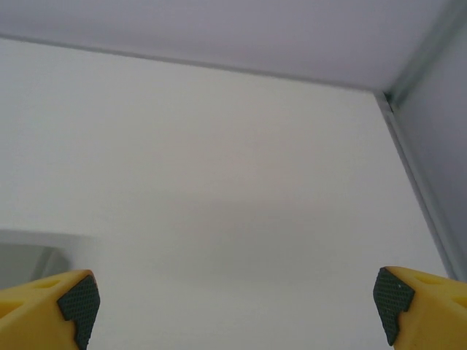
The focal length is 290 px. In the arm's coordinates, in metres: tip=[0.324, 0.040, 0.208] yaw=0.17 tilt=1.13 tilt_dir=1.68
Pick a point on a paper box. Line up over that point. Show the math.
Paper box: pixel (25, 255)
Spot straight below the gripper: below the picture
Error right in the picture ≈ -0.175 m
Error up in the picture ≈ 0.074 m
Picture right, in the arm's axes = (cos(yaw), sin(yaw)) = (cos(0.17), sin(0.17)) = (0.986, 0.169)
Picture up, in the arm's axes = (-sin(yaw), cos(yaw)) = (-0.169, 0.986)
Move = error right · picture right + error up · picture up = -0.175 · (0.986, 0.169) + 0.074 · (-0.169, 0.986) = (-0.185, 0.043) m
New position = tip + move = (0.324, 0.040) + (-0.185, 0.043) = (0.139, 0.083) m
Length of the move = √((-0.185)² + 0.043²) = 0.190 m
Lined up already (within 0.02 m)? 0.190 ≥ 0.02, so no
